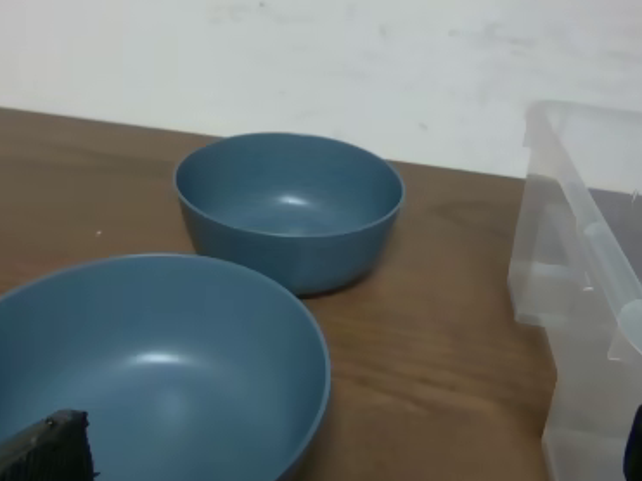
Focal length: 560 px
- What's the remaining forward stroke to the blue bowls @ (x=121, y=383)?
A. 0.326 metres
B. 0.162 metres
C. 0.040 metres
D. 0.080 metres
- B
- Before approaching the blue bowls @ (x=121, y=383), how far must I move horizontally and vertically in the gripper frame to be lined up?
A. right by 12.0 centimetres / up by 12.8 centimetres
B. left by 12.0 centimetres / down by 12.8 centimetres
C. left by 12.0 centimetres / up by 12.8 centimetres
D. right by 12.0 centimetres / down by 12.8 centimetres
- B
